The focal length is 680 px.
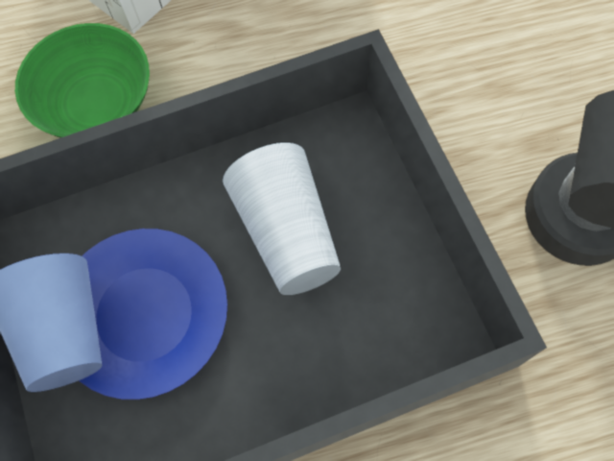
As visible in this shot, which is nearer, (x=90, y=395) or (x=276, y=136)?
(x=90, y=395)

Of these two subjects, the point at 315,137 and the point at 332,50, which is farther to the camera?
the point at 315,137

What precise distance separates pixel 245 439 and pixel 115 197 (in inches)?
9.66

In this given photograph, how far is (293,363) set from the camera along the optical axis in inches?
21.87

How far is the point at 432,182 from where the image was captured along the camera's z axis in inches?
22.04

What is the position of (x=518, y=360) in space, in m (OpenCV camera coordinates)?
(0.154, 0.094, 0.491)

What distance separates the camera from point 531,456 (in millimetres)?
527

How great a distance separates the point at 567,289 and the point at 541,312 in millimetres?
31

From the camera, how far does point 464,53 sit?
66.6cm

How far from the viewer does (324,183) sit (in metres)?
0.614

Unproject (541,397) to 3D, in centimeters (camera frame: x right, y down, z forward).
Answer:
(18.9, 13.4, 54.3)

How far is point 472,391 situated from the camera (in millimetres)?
547

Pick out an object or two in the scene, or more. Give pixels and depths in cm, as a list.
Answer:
- bowl (82,79): 66.1 cm
- plate (153,311): 57.1 cm
- cup (49,320): 48.8 cm

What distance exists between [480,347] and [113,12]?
0.475m

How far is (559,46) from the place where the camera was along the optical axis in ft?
2.184

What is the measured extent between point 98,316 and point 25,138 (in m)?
0.198

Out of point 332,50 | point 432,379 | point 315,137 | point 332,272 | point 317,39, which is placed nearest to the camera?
point 432,379

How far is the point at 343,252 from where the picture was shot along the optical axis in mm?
590
